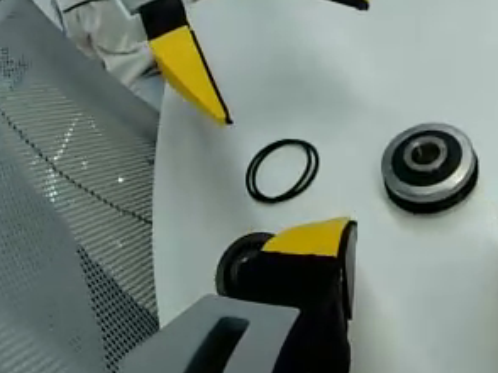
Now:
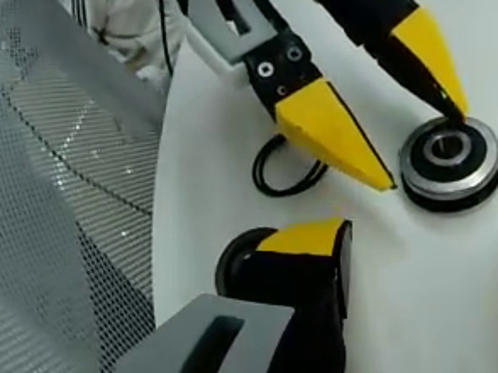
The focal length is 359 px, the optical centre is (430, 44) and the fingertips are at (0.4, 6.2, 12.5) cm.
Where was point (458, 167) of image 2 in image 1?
[436, 171]
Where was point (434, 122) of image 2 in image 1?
[413, 130]
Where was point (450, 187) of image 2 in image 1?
[429, 190]
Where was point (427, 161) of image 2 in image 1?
[407, 167]
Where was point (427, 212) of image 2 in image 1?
[410, 215]
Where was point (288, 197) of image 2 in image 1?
[280, 204]
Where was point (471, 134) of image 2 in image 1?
[447, 140]
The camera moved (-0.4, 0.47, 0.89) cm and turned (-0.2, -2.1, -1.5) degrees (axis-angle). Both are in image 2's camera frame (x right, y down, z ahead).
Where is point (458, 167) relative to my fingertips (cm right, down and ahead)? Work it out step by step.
Same point in image 1: (436, 171)
Lens distortion: too large to triangulate
Estimated depth ≈ 13.3 cm
Right of the camera ≈ 1.1 cm
Down from the camera ≈ 4.7 cm
From the fingertips = (right, down, depth) − fingertips = (1.1, 4.7, 13.3) − (0.4, 6.2, 12.5) = (0.7, -1.5, 0.8) cm
Would closing now pinch that exact spot? maybe
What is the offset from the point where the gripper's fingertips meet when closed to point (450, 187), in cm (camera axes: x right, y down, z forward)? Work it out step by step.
Same point in image 1: (429, 190)
Lens distortion: too large to triangulate
Estimated depth ≈ 12.8 cm
Right of the camera ≈ 0.7 cm
Down from the camera ≈ 5.4 cm
From the fingertips = (right, down, depth) − fingertips = (0.7, 5.4, 12.8) − (0.4, 6.2, 12.5) = (0.3, -0.8, 0.3) cm
Would closing now pinch that exact spot? yes
